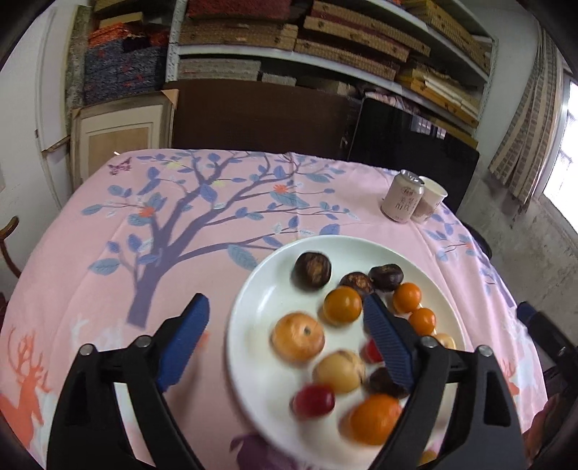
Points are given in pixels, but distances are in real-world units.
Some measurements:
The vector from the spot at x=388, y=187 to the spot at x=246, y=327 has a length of forty-nine centimetres.
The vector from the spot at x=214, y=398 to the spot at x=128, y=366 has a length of twelve centimetres.
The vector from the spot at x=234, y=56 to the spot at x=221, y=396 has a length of one hundred nineteen centimetres.
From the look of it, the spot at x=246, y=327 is seventeen centimetres from the camera.
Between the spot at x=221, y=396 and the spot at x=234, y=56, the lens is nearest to the spot at x=221, y=396.
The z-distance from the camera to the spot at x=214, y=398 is fourteen centimetres.
